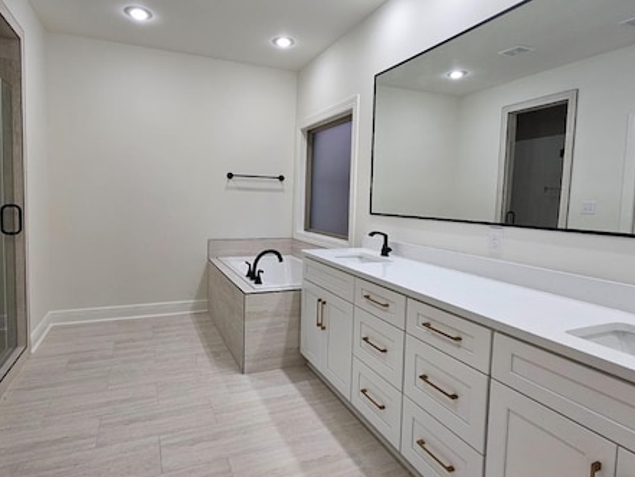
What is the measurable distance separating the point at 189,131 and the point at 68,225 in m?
1.39

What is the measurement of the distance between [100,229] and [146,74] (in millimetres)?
1505

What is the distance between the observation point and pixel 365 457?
6.11ft

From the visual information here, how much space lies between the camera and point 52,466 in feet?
5.58

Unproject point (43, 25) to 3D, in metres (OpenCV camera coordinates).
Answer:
(-2.25, -1.75, 3.05)

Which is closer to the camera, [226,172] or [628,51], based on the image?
[628,51]

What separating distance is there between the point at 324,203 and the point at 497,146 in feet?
6.58

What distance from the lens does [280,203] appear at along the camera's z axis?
4.17 m

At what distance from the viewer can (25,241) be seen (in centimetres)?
264

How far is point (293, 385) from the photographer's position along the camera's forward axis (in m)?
2.54

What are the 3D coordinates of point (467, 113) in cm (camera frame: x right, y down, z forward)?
(81, -68, 212)

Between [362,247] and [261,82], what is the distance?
2.14m

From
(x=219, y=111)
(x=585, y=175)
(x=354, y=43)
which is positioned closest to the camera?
(x=585, y=175)

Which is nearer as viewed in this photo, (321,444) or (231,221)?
(321,444)

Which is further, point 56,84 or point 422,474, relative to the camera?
point 56,84

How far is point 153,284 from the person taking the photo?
3740 millimetres

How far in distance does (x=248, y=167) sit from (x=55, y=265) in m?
1.99

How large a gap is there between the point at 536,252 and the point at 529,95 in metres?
0.71

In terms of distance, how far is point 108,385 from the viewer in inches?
95.4

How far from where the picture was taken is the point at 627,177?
4.65 ft

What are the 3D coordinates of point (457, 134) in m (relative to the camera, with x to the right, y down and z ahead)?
(0.77, -0.58, 2.18)

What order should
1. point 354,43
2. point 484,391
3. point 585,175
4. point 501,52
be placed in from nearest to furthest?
point 484,391 → point 585,175 → point 501,52 → point 354,43

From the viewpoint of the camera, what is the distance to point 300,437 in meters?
1.99
